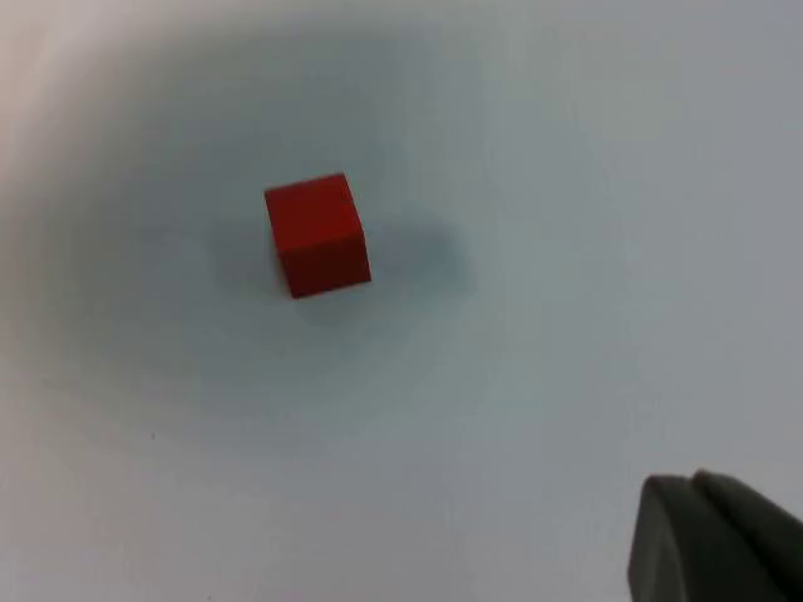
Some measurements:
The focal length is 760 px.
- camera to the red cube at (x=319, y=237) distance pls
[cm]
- 42.7 cm
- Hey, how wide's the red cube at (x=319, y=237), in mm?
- 48 mm
